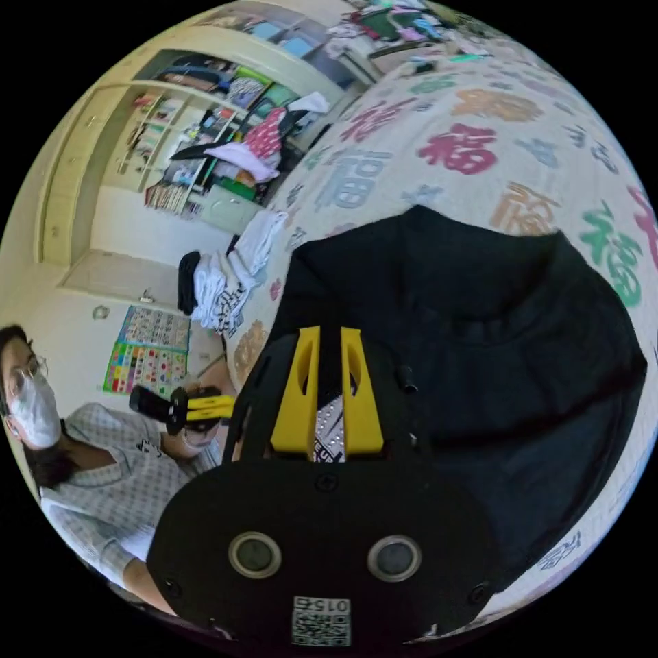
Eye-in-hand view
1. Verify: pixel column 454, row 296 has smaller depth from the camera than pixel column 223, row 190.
Yes
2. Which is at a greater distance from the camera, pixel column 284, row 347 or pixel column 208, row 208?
Pixel column 208, row 208
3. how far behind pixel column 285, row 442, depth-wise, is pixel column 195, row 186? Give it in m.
1.08 m
